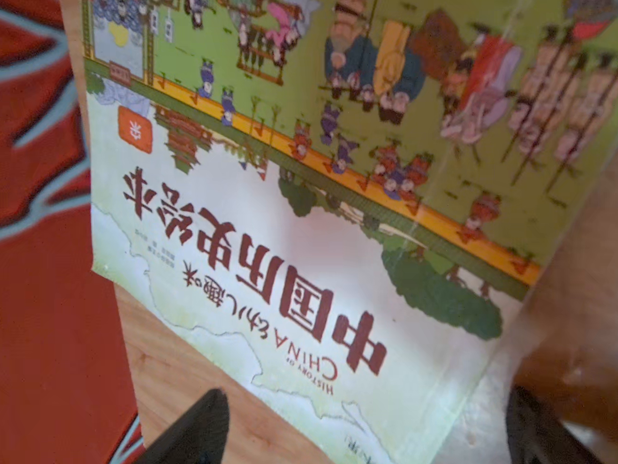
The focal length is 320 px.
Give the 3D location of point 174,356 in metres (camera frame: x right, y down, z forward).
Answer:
(-0.072, 0.065, 0.196)

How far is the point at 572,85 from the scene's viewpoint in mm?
62

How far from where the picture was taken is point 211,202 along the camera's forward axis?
0.14 metres

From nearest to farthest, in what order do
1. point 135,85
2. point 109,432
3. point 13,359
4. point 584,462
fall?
1. point 584,462
2. point 135,85
3. point 13,359
4. point 109,432

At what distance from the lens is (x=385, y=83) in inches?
3.36

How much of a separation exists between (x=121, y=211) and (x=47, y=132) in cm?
8.6

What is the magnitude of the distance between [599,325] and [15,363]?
0.30m

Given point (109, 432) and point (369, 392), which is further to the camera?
point (109, 432)

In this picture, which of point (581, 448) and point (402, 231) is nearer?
point (581, 448)

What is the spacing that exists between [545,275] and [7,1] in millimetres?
282

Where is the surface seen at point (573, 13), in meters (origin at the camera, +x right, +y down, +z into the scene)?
(0.057, -0.044, 0.059)

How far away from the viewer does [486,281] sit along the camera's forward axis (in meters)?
0.08

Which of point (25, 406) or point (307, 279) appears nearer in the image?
point (307, 279)

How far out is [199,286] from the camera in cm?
16.0

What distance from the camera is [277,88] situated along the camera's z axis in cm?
10.7

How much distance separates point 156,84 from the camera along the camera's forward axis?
0.460 feet

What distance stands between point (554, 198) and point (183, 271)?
15.3cm

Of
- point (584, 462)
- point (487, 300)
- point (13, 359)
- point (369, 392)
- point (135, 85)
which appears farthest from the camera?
point (13, 359)

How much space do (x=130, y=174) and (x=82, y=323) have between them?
5.47 inches

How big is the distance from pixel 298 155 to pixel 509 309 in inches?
3.10

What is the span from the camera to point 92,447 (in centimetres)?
27.4

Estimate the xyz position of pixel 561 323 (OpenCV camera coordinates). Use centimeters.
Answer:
(6.9, 2.4, 7.7)

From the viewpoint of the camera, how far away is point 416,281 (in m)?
0.10
